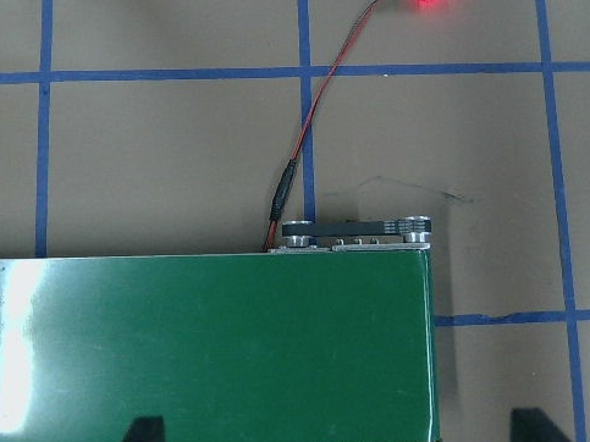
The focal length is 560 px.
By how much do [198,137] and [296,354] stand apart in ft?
0.712

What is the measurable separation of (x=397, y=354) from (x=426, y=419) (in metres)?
0.054

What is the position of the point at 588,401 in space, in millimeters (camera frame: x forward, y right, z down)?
(515, 266, 164)

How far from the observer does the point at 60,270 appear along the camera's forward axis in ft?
1.436

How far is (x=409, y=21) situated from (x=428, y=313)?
28.2 cm

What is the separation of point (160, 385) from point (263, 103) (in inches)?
10.38

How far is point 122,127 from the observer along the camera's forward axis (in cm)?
51.6

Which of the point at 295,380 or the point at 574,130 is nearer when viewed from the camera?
the point at 295,380

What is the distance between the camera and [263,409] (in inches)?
17.09

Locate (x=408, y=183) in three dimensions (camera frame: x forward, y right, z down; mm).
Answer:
(526, 106, -35)

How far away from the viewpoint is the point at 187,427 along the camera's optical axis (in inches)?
16.95

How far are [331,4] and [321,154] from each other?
14.7 cm

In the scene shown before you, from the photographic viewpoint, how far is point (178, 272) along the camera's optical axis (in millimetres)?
441

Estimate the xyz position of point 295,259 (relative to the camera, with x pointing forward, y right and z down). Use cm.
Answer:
(44.5, 0.0, 3.0)

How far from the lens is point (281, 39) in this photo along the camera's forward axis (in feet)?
1.749

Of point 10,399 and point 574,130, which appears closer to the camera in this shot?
point 10,399

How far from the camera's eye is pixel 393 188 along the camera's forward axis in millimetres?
525

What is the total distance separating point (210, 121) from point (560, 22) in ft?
1.162

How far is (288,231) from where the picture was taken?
470 millimetres

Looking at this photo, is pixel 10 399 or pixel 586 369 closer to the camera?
pixel 10 399

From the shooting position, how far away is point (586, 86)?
546 millimetres
